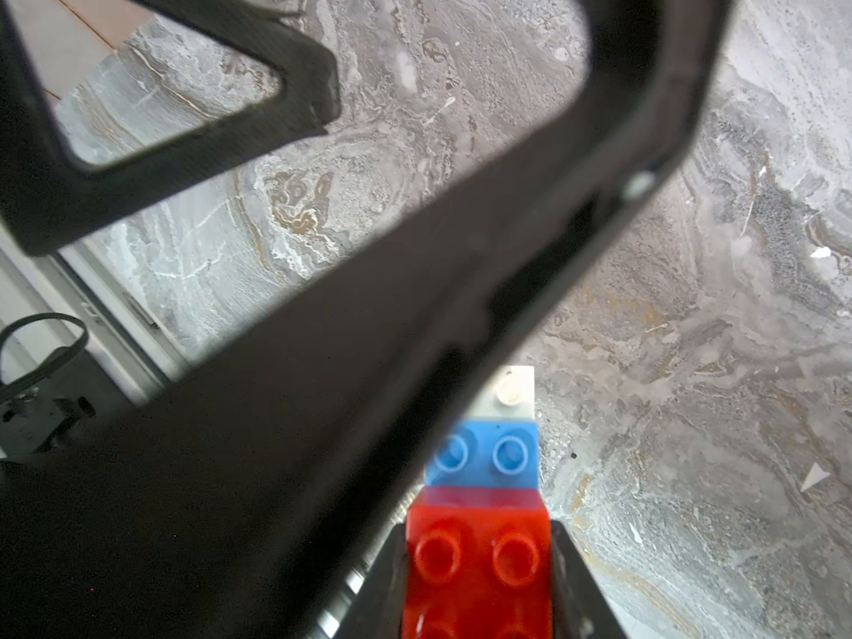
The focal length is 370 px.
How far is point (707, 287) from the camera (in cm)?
24.4
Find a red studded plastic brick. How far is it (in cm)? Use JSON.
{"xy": [477, 533], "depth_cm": 7.9}
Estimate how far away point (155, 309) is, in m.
0.26
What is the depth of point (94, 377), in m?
0.24
